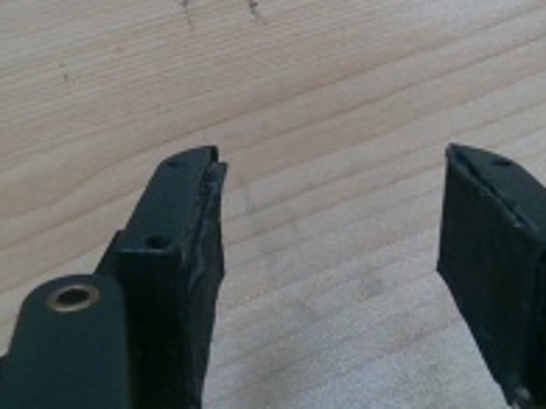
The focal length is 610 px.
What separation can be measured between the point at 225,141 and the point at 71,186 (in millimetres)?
44

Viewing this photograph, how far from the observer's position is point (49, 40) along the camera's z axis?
19.9 centimetres

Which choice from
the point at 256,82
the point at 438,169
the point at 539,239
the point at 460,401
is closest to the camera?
the point at 539,239

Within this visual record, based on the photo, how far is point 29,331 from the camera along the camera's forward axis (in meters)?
0.07

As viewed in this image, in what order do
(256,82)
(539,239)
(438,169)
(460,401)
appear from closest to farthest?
(539,239) → (460,401) → (438,169) → (256,82)

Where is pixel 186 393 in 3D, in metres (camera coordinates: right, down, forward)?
(-0.011, 0.024, 0.080)

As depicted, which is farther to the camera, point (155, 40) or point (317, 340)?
point (155, 40)

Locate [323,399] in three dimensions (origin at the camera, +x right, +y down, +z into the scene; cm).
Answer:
(1.1, 4.1, 13.2)

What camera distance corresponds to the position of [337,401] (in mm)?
132

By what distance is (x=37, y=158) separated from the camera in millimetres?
175

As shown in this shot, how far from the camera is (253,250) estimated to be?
152 mm

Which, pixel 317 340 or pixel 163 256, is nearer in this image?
pixel 163 256

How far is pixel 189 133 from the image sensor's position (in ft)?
0.57

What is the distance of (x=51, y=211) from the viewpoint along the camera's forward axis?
16.5 cm

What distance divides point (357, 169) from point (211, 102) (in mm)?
49

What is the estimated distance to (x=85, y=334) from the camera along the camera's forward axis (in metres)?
0.07

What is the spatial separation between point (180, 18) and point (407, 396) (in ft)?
0.44

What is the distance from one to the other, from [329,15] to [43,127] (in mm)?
94

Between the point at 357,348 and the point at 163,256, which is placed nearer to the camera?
the point at 163,256

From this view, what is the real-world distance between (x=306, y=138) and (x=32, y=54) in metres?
0.10

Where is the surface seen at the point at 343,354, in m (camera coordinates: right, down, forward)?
(0.015, 0.033, 0.136)

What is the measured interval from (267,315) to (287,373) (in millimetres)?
14

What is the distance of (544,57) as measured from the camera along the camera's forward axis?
0.559 ft
